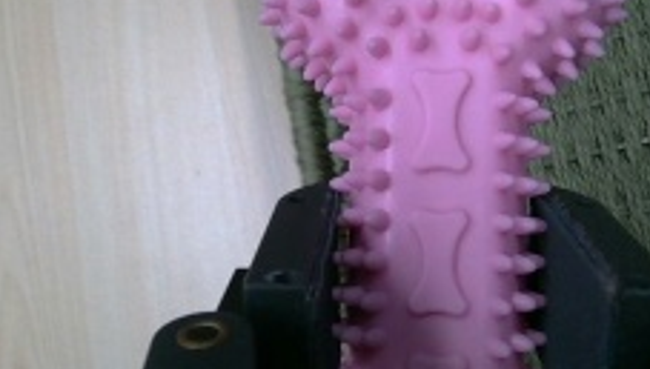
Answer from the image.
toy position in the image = (x=439, y=198)
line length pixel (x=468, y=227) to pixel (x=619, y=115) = 21 centimetres
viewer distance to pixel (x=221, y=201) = 29 centimetres
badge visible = No
